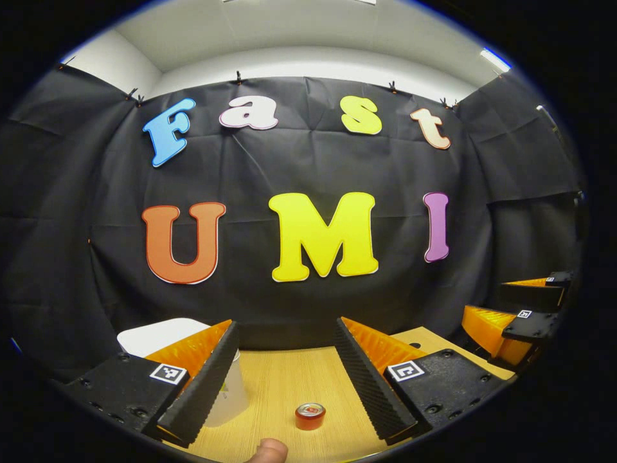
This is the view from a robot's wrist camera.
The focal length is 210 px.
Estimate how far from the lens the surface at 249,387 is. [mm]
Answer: 426 millimeters.
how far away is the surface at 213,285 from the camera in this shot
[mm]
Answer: 568 millimeters.
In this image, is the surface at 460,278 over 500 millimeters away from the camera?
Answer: Yes.
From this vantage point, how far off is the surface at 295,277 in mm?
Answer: 604 millimeters.
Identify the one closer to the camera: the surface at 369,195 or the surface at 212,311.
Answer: The surface at 212,311.
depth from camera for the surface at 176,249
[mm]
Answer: 554 millimeters.
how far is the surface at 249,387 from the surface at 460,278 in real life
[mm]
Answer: 903 millimeters.
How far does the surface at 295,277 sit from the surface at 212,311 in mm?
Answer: 298 millimeters.
